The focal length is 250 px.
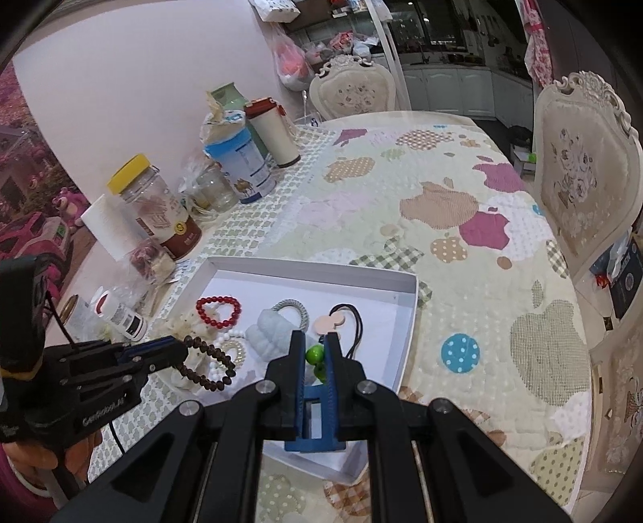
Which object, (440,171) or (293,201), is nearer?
(440,171)

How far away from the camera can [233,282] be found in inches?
14.95

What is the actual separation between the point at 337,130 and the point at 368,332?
671mm

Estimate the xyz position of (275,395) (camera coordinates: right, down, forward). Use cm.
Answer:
(-1.1, 3.9, 7.3)

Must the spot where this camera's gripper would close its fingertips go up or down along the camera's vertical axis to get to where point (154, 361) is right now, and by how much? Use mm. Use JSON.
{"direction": "down", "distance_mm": 28}

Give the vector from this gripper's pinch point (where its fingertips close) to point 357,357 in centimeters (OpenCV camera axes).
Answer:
(4.6, 4.6, 10.7)

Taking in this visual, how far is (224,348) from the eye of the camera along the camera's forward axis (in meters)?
0.297

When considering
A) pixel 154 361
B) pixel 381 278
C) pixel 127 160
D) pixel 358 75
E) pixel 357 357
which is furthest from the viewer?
pixel 358 75

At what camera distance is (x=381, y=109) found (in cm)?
111.6

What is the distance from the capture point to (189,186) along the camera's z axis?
56.3cm

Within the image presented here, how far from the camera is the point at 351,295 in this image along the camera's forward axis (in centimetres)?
28.6

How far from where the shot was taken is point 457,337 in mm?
209

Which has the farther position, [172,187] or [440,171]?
[172,187]

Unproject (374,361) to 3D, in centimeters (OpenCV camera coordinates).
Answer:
(6.3, 8.5, 22.7)

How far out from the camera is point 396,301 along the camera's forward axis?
0.260 meters

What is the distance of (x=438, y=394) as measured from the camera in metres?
0.184

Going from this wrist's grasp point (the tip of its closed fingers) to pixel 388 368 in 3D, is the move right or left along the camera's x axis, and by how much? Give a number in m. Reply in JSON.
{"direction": "right", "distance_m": 0.074}

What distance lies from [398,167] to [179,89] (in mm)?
735

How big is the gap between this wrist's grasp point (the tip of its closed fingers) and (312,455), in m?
0.142

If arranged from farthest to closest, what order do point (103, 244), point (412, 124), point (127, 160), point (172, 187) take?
1. point (172, 187)
2. point (412, 124)
3. point (127, 160)
4. point (103, 244)

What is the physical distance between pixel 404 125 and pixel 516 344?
62.9 cm

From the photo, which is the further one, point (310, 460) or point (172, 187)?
point (172, 187)

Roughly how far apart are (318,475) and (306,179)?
526 millimetres

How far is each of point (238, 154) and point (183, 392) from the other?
1.476ft

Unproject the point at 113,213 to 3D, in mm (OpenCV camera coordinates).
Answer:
(-441, -137, 405)

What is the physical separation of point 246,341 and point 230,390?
0.066 metres

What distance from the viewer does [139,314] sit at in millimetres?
407
